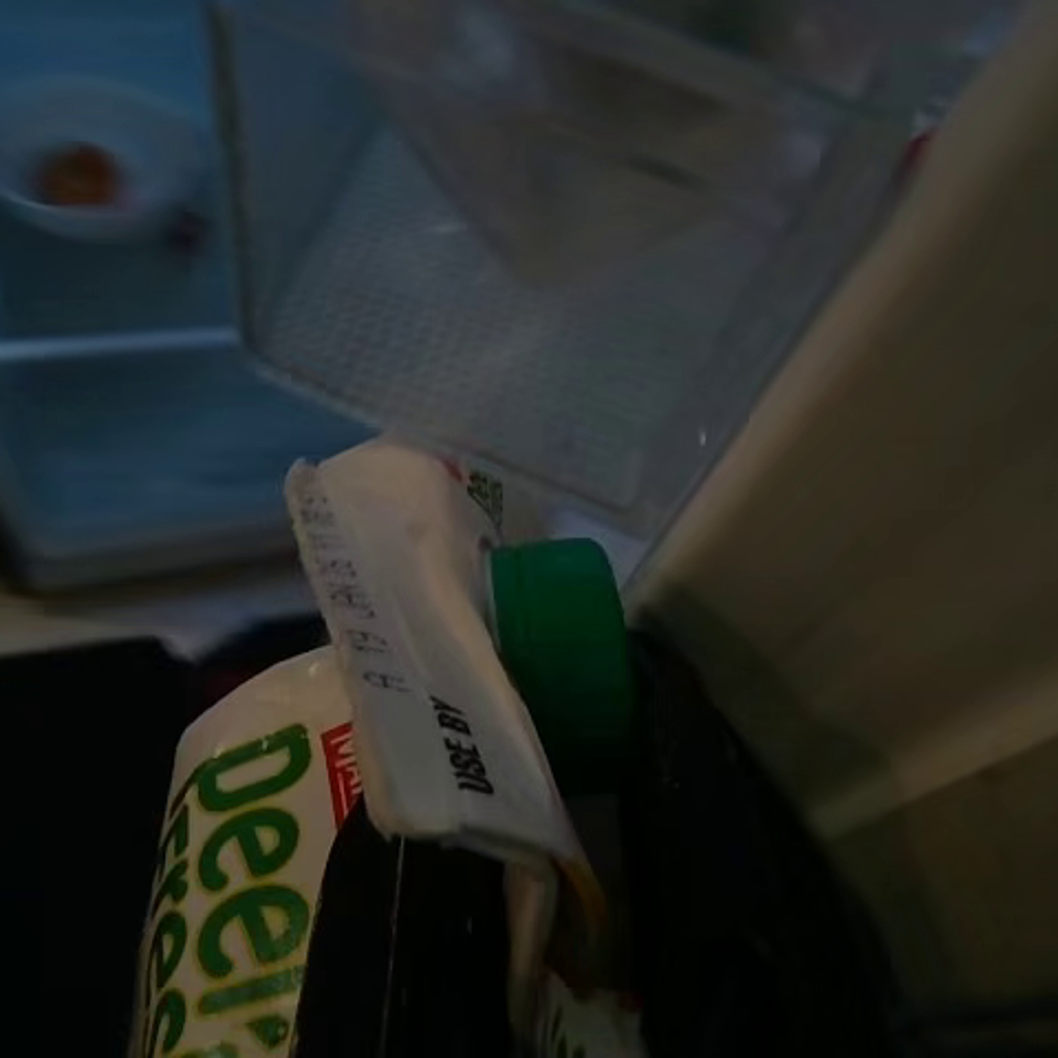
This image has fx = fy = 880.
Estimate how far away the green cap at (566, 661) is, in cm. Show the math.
Actual size: about 2.4 cm
Edges: (547, 541), (587, 793)
Apparent size = sqrt((587 - 547)^2 + (793 - 541)^2) = 255 px
Depth = focal length * actual size / apparent size = 880 * 2.4 / 255 = 8.3 cm
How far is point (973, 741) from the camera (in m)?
0.070
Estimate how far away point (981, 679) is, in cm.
6.9
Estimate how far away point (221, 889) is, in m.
0.105
